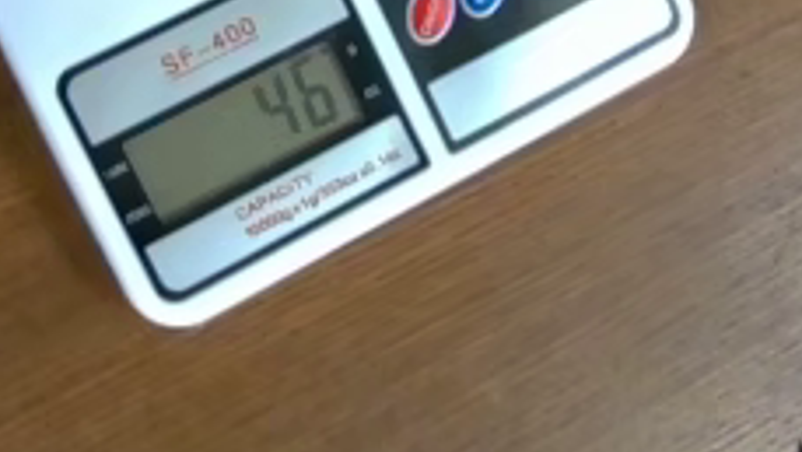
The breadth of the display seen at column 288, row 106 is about 1.9 cm.
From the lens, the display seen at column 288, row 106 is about 25.5 cm away.
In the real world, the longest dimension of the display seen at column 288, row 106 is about 5.2 cm.
